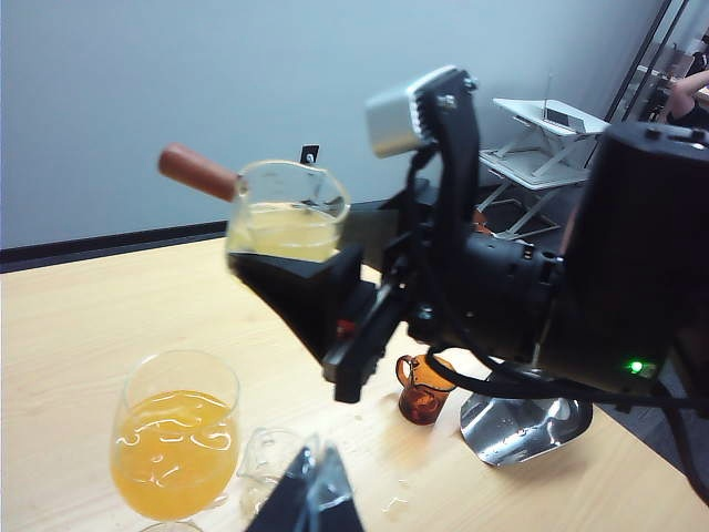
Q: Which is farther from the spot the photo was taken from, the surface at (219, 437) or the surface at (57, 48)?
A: surface at (57, 48)
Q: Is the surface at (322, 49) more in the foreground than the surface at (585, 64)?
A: yes
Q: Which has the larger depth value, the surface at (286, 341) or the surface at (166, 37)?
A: surface at (166, 37)
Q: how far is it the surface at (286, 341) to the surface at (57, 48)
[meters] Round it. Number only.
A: 1.4
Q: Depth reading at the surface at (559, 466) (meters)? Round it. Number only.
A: 0.6
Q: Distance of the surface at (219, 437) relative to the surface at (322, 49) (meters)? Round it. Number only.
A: 2.1
